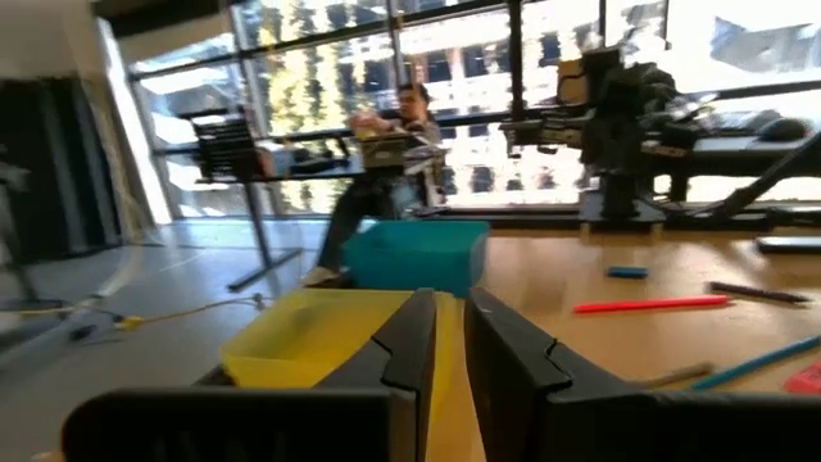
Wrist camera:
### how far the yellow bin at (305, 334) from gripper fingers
About 0.387 metres.

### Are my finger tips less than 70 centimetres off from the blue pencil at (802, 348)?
Yes.

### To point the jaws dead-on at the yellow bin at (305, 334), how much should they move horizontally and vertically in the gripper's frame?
0.132 metres left, 0.205 metres down.

